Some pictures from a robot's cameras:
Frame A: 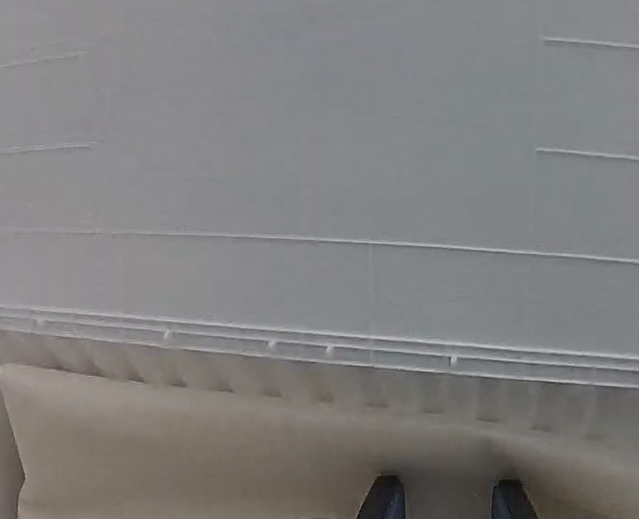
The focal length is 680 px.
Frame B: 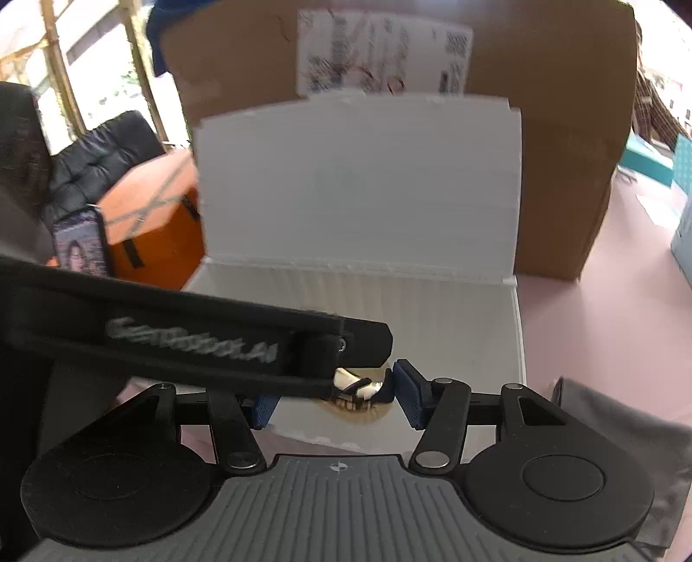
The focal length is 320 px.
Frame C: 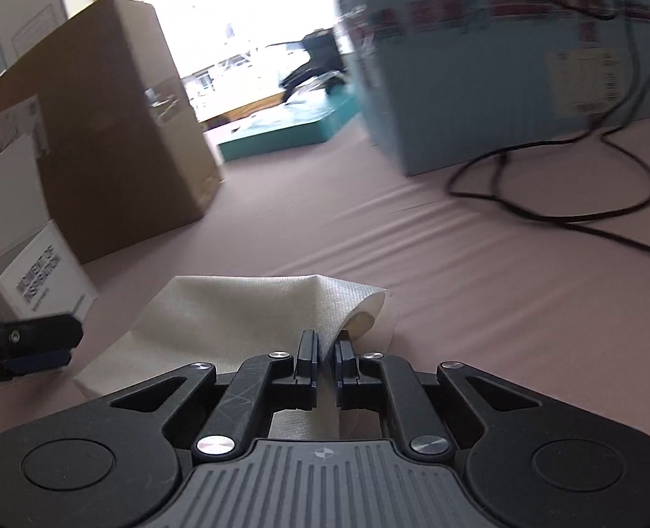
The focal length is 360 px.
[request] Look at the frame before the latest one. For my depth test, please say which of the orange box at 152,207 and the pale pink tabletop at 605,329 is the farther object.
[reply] The orange box
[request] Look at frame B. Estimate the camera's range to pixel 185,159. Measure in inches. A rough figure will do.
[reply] About 16 in
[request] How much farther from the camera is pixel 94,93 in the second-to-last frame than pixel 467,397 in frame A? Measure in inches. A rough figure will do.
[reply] 76 in
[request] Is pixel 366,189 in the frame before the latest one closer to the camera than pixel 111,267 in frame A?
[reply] No
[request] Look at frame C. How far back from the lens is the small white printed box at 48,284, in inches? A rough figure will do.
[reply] About 10 in
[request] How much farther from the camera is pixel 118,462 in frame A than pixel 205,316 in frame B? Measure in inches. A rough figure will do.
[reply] 4 in
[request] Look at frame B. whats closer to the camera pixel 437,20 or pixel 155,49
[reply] Pixel 437,20
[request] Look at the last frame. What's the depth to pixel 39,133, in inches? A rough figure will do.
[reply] About 13 in
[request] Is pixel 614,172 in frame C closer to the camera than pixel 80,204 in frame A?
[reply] No
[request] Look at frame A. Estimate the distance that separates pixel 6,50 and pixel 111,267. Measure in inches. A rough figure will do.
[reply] About 2 in
